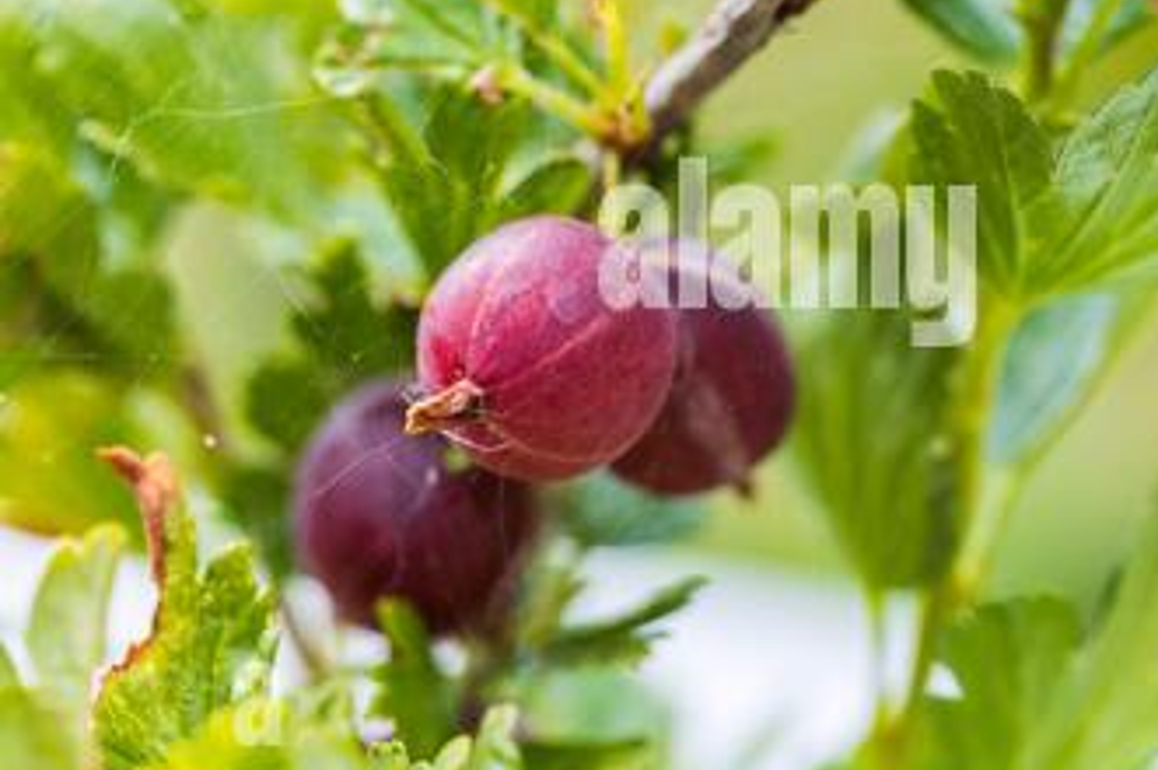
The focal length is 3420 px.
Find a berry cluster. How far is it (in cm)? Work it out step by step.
Position in the image: (537, 411)
Edge pixels: (302, 551), (750, 288)
Span in the image = sqrt((750 - 302)**2 + (551 - 288)**2) = 519 px
Physical span ~ 3.7 cm
Distance from the camera = focal length * physical span / span in the image = 3420 * 3.7 / 519 = 24.4 cm
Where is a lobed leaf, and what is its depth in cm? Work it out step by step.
Position in the image: (183, 635)
Edge pixels: (155, 764), (166, 460)
Span in the image = sqrt((166 - 155)**2 + (764 - 460)**2) = 304 px
Physical span ~ 2.1 cm
Distance from the camera = focal length * physical span / span in the image = 3420 * 2.1 / 304 = 23.6 cm
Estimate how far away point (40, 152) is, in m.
0.267
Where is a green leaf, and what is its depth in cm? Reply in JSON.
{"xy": [1107, 666], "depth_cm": 27.4}
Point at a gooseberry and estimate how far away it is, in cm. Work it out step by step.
Position in the image: (544, 351)
Edge pixels: (456, 442), (634, 250)
Span in the image = sqrt((634 - 456)**2 + (442 - 250)**2) = 262 px
Physical span ~ 1.7 cm
Distance from the camera = focal length * physical span / span in the image = 3420 * 1.7 / 262 = 22.2 cm
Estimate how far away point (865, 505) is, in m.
0.295
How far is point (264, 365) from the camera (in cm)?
26.2
